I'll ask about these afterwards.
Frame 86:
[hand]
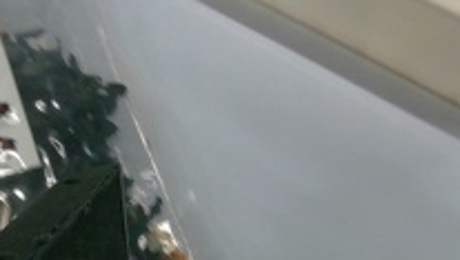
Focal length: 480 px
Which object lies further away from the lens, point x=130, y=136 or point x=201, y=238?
point x=130, y=136

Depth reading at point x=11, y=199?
~17.6 cm

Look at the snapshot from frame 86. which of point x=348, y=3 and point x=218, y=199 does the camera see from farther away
point x=348, y=3

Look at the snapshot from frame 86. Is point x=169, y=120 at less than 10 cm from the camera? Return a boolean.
false

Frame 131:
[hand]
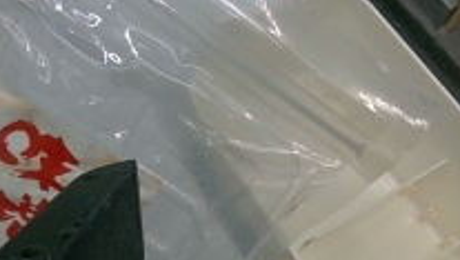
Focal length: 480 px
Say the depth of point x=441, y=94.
~31.1 cm

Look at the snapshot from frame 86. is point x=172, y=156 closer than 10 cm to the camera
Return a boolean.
false

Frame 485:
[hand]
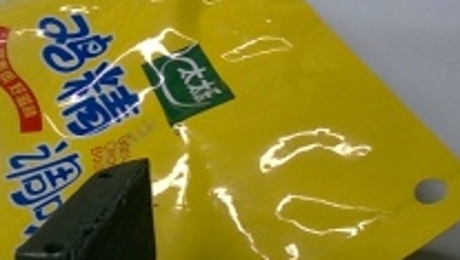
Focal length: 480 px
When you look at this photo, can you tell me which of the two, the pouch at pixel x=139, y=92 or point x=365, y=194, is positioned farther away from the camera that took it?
the pouch at pixel x=139, y=92

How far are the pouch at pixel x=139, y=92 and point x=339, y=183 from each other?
~6.5 cm

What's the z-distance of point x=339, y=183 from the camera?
~11.2 cm

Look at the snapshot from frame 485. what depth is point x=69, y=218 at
~7.3 cm

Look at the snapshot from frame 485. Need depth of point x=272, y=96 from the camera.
~13.1 cm

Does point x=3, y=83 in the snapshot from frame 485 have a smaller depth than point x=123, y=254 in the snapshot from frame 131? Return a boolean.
false

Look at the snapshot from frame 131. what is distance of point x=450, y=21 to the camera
~146.7 cm

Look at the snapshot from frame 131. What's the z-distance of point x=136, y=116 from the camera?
~17.4 cm

